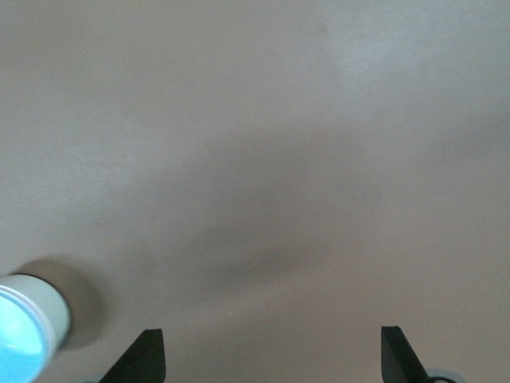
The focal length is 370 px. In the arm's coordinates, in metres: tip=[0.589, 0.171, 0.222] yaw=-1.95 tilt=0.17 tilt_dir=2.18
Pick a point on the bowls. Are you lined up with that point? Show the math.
Bowls: at (17, 336)
Where the gripper would land: (304, 202)
Gap right in the picture ≈ -0.313 m
Gap up in the picture ≈ -0.143 m
Picture right, in the arm's axes = (cos(yaw), sin(yaw)) = (cos(-1.95), sin(-1.95)) = (-0.370, -0.929)
Picture up, in the arm's axes = (-sin(yaw), cos(yaw)) = (0.929, -0.370)
Move = gap right × picture right + gap up × picture up = -0.313 × (-0.370, -0.929) + (-0.143) × (0.929, -0.370) = (-0.017, 0.344) m
Goal = tip + move = (0.589, 0.171) + (-0.017, 0.344) = (0.572, 0.515) m
Distance to move = √((-0.017)² + 0.344²) = 0.344 m
Lined up (within 0.02 m)? 0.344 ≥ 0.02, so no
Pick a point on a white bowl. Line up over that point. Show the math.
White bowl: at (52, 305)
Where the gripper would land: (304, 202)
Gap right in the picture ≈ -0.279 m
Gap up in the picture ≈ -0.113 m
Picture right, in the arm's axes = (cos(yaw), sin(yaw)) = (cos(-1.95), sin(-1.95)) = (-0.370, -0.929)
Picture up, in the arm's axes = (-sin(yaw), cos(yaw)) = (0.929, -0.370)
Move = gap right × picture right + gap up × picture up = -0.279 × (-0.370, -0.929) + (-0.113) × (0.929, -0.370) = (-0.002, 0.301) m
Goal = tip + move = (0.589, 0.171) + (-0.002, 0.301) = (0.587, 0.472) m
Distance to move = √((-0.002)² + 0.301²) = 0.301 m
Lined up before the move (within 0.02 m)? 0.301 ≥ 0.02, so no
